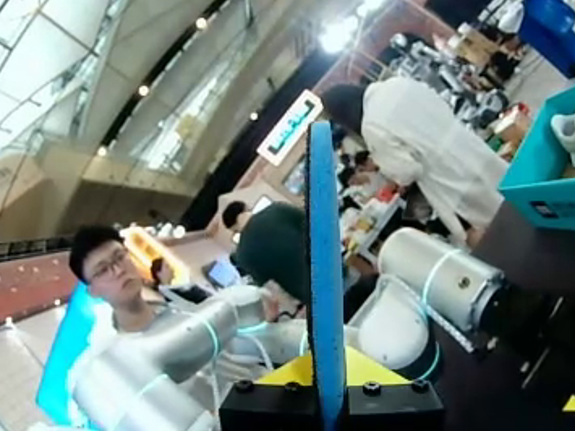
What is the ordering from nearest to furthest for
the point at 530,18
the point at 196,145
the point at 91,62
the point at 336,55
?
the point at 530,18, the point at 91,62, the point at 336,55, the point at 196,145

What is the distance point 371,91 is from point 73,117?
4.932 meters

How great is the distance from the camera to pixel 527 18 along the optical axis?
2050mm

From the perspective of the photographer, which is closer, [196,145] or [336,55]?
[336,55]

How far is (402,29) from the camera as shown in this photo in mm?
5552

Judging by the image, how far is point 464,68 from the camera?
3991 millimetres

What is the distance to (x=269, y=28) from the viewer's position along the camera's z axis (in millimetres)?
6074

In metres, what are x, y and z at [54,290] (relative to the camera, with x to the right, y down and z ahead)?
(-2.645, 0.801, 3.106)

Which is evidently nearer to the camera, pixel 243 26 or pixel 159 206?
pixel 243 26

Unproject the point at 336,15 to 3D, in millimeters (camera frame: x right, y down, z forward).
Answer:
(843, -3985, 5909)

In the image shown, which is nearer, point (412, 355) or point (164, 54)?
point (412, 355)

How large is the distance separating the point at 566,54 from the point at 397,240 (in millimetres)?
3111

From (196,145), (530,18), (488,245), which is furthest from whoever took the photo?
(196,145)

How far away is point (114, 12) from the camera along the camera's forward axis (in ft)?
12.362

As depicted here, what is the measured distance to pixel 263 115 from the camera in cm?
727.2

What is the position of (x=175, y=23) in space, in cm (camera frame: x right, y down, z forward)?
(-201.9, -326.5, 499.3)

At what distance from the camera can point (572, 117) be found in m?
0.524

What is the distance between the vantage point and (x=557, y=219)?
50.8cm

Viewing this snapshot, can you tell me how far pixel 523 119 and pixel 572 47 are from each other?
1.035 meters

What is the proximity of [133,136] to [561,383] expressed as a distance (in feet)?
21.839

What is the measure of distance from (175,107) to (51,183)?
113.26 inches

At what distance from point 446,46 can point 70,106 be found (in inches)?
238.77

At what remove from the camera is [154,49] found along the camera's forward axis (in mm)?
5019
